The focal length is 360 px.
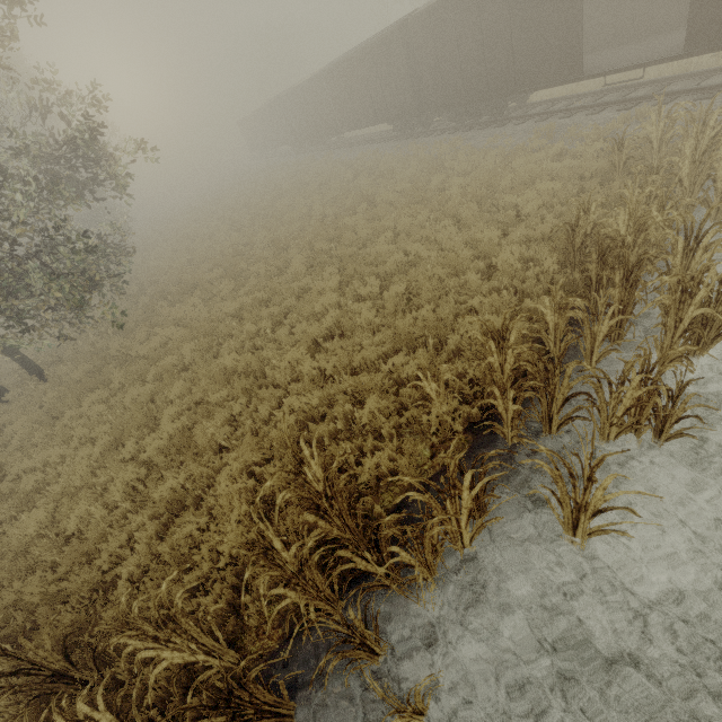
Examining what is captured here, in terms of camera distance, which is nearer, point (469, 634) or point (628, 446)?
point (469, 634)

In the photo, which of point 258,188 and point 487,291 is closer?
point 487,291

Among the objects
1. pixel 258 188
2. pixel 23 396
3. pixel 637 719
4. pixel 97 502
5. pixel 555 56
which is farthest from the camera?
pixel 258 188

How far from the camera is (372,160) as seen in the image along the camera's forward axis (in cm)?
2047

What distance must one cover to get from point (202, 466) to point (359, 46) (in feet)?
75.6

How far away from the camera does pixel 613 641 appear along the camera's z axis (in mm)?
3395

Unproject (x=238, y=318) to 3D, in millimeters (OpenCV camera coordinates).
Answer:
(-3854, -1332, 11367)

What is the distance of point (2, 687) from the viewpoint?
363 centimetres

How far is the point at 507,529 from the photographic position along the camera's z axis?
14.3 feet

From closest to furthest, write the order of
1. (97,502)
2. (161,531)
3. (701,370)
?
(701,370)
(161,531)
(97,502)

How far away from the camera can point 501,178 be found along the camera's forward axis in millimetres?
11695

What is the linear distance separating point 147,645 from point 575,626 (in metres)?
4.59

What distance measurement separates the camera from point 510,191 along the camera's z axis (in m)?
10.9

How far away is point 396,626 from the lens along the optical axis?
4004 mm

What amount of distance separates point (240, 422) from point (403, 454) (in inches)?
140

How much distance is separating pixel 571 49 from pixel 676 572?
14.5 meters

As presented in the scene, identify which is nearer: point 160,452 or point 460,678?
point 460,678

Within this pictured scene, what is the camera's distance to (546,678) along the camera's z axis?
3371mm

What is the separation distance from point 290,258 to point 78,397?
806 centimetres

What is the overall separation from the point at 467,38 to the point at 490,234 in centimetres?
1093

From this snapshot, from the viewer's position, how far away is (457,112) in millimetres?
17000

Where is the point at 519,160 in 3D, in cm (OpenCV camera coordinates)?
(518, -654, 1180)

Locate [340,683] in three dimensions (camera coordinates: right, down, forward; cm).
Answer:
(-22, 340, 381)
